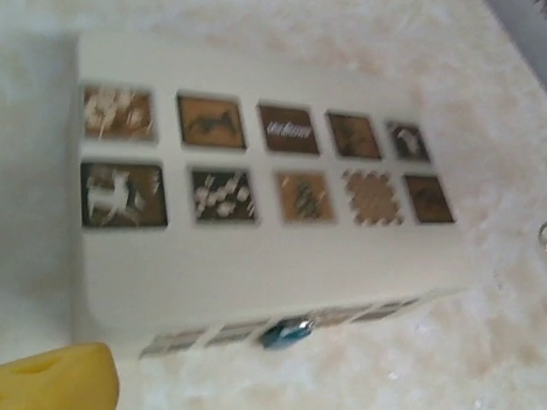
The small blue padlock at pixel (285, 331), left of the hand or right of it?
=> Left, I think.
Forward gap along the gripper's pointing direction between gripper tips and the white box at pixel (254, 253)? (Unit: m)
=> The white box at pixel (254, 253) is 0.150 meters ahead.
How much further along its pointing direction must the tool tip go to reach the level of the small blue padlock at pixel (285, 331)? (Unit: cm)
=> Approx. 15.9 centimeters.
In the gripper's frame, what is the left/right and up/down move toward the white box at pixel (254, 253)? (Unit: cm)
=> Aligning the claw with the white box at pixel (254, 253) in the gripper's own frame takes 4.3 centimeters left and 7.0 centimeters down.
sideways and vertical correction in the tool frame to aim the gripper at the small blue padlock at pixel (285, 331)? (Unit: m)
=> To line the gripper up with the small blue padlock at pixel (285, 331) in its own frame, it should move 0.030 meters left and 0.133 meters down.
